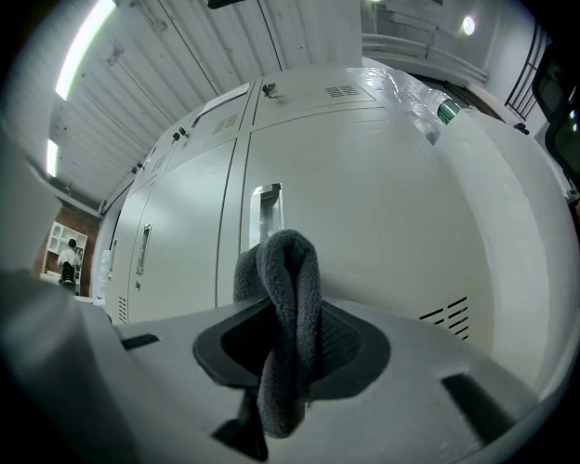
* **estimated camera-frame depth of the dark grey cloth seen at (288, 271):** 98 millimetres
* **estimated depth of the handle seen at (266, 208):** 164 millimetres
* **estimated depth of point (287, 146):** 192 millimetres
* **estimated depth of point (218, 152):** 236 millimetres
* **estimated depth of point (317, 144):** 179 millimetres
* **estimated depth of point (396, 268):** 110 millimetres
